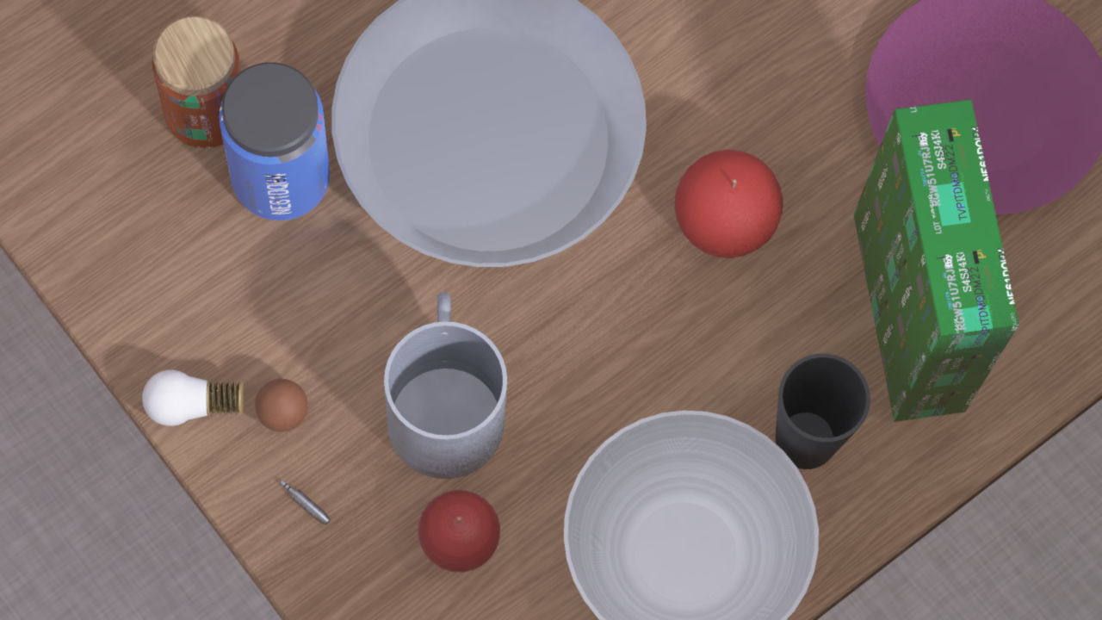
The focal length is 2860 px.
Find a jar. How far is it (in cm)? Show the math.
Position in the image: (275, 141)
Edge pixels: (225, 147), (325, 135)
Span in the image = √((325 - 225)² + (147 - 135)²) = 101 px
Actual span ≈ 7.3 cm
Distance = focal length × actual span / span in the image = 2860 × 7.3 / 101 = 206.7 cm
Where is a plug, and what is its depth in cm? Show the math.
Position in the image: (307, 504)
Edge pixels: (281, 481), (328, 522)
Span in the image = √((328 - 281)² + (522 - 481)²) = 62 px
Actual span ≈ 4.8 cm
Distance = focal length × actual span / span in the image = 2860 × 4.8 / 62 = 221.4 cm
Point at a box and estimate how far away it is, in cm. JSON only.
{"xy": [934, 261], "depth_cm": 197.5}
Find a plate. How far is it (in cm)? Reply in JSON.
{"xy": [1007, 84], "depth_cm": 225.0}
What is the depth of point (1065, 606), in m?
2.88
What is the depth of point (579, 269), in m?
2.19
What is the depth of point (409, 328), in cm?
217.5
